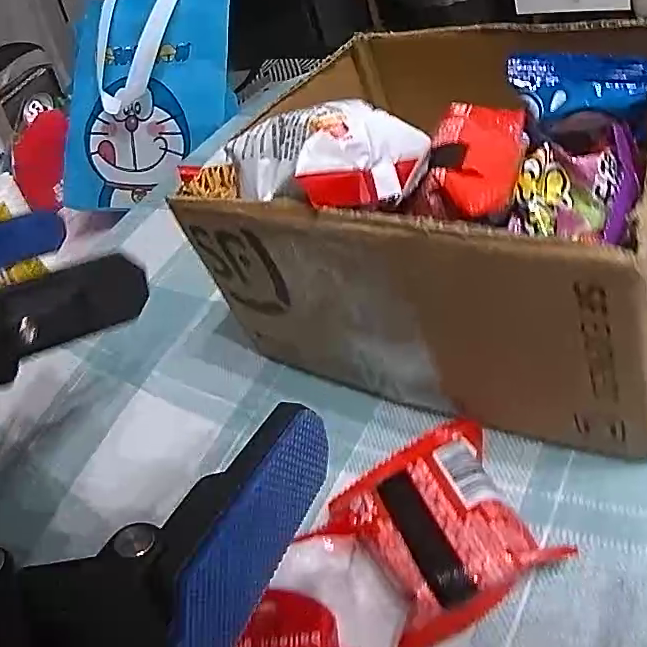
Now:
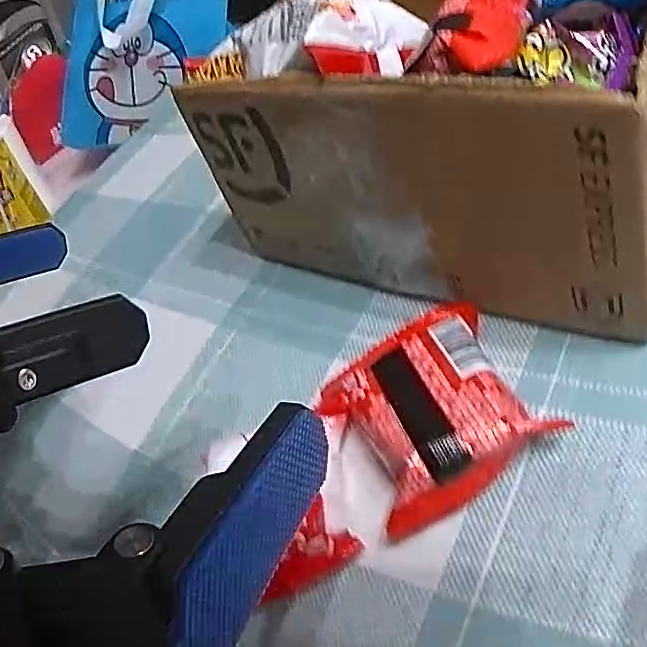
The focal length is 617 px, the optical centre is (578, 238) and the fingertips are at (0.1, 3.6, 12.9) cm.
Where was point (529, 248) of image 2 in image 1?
[531, 379]
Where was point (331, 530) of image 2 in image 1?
out of view
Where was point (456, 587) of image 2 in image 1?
out of view
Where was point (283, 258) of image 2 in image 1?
[285, 359]
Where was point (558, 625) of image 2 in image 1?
out of view
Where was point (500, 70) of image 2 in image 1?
[497, 212]
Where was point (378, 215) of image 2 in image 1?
[378, 338]
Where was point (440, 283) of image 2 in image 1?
[443, 400]
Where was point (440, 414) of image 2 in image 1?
[446, 544]
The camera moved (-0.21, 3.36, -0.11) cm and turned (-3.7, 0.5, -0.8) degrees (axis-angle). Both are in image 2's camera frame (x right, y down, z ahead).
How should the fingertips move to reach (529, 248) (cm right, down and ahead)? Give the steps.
In image 1: (531, 379)
Lens distortion: small
Corrected for the turn = (531, 379) rotated by (3.7, -0.5, 0.8) degrees = (525, 337)
Parallax in y = 337 − 248 = 89 px
Pixels from centre = 337 − 238 = 99 px
Depth = (focal length × move down − pixels from centre × move ahead) ÷ parallax = (617 × 3.36 − 99 × (-0.11)) ÷ 89 = (2073.12 − (-10.89)) ÷ 89 = 2084.01 ÷ 89 = 23.4 cm
Right of the camera = (x − centre x) × depth ÷ focal length = (529 − 578) × 23.4 ÷ 617 = -1.9 cm
Down from the camera = (y − centre y) × depth ÷ focal length = (248 − 238) × 23.4 ÷ 617 = 0.4 cm
From the fingertips = (right, down, depth) − fingertips = (-1.9, 0.4, 23.4) − (0.1, 3.6, 12.9) = (-2.0, -3.2, 10.5) cm
Between the fingers? no
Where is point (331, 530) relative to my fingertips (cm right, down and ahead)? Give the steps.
In image 1: out of view, so can't triangulate
Estimated depth ≈ 19.1 cm
Right of the camera ≈ -8.9 cm
Down from the camera ≈ 10.5 cm
From the fingertips = (right, down, depth) − fingertips = (-8.9, 10.5, 19.1) − (0.1, 3.6, 12.9) = (-9.0, 6.9, 6.2) cm
Between the fingers? no
